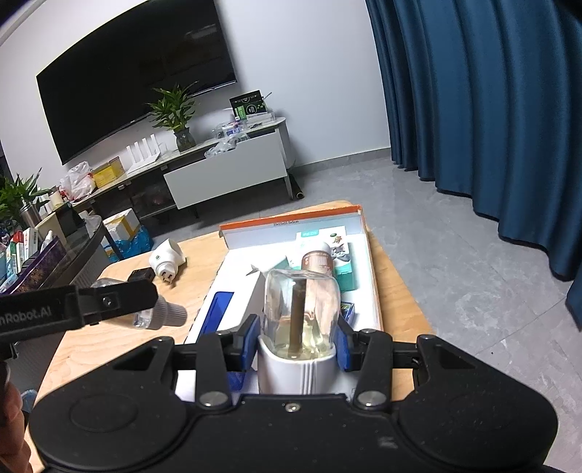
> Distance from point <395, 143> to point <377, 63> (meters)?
~0.554 m.
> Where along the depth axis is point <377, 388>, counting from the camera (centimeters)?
~6.0 cm.
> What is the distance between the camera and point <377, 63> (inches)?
~52.2 in.
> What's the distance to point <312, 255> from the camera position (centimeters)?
~29.2 cm.
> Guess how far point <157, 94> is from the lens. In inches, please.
~49.6 in.
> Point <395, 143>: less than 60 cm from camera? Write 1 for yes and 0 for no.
0
